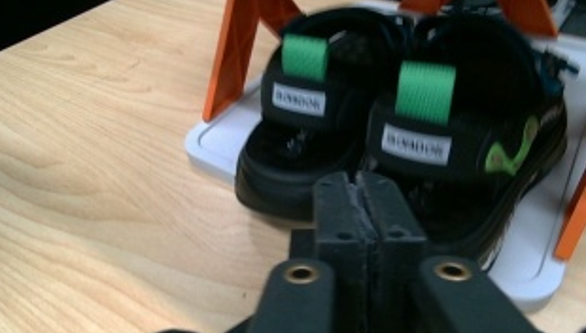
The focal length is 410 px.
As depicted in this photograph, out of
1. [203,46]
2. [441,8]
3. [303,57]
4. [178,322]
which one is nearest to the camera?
[303,57]

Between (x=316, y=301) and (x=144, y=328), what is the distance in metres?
0.173

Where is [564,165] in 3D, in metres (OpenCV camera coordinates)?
(0.162, -0.001, 0.234)

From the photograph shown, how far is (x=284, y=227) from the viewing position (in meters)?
0.238

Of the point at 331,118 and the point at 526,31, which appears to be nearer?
the point at 331,118

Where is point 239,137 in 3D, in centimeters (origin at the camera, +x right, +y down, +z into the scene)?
(-3.7, -2.0, 28.8)

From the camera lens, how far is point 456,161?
151 mm

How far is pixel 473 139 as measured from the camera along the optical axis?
148mm

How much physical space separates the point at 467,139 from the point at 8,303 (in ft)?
0.798

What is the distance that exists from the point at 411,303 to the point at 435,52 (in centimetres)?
12.9

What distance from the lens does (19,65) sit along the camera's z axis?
1.377 ft

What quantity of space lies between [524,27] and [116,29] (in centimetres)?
40.7

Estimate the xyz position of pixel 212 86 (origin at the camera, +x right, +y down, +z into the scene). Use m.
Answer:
(-0.056, -0.056, 0.293)

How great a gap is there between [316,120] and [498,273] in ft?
0.372

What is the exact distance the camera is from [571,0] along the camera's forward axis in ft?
5.382

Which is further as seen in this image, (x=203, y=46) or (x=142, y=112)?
(x=203, y=46)

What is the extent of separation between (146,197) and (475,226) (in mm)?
198

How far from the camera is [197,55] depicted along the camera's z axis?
39.6cm

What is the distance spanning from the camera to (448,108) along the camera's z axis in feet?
0.493

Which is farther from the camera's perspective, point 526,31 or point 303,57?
point 526,31

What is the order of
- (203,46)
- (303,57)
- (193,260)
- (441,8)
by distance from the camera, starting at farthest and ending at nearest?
(203,46)
(441,8)
(193,260)
(303,57)

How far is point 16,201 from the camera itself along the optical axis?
0.281 meters

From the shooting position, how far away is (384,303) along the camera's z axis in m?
0.073
